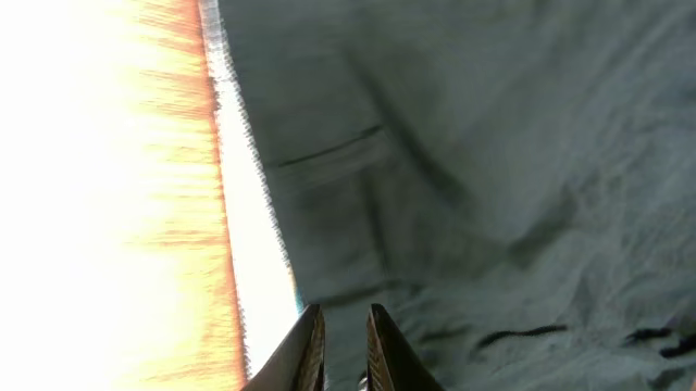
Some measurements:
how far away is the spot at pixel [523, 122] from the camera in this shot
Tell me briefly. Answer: 0.174 metres.
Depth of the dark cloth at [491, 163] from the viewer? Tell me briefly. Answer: 0.171 metres.
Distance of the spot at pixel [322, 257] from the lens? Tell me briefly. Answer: The depth is 0.140 metres.
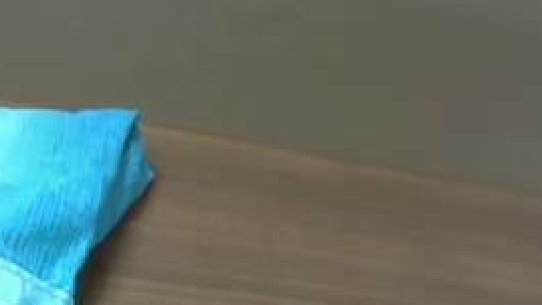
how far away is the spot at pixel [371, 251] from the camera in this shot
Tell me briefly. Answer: 0.496 metres.
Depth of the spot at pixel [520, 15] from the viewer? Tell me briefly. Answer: 0.591 metres.
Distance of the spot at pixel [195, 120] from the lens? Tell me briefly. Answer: The depth is 0.618 metres.
